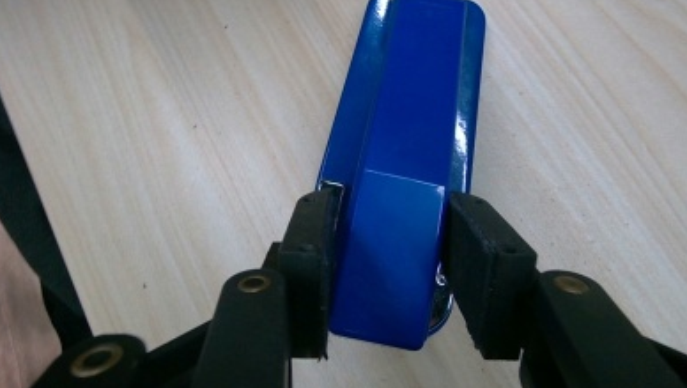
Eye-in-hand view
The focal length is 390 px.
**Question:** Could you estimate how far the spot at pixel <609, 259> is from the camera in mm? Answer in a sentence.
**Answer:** Measured from the camera, the spot at pixel <609, 259> is 138 millimetres away.

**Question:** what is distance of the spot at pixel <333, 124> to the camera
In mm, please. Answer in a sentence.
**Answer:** The range from the camera to the spot at pixel <333, 124> is 147 millimetres.

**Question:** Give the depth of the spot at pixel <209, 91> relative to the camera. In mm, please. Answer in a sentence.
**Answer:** The scene depth at the spot at pixel <209, 91> is 170 millimetres.

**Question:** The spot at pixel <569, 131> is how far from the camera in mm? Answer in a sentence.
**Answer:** From the viewpoint of this photo, the spot at pixel <569, 131> is 148 millimetres away.

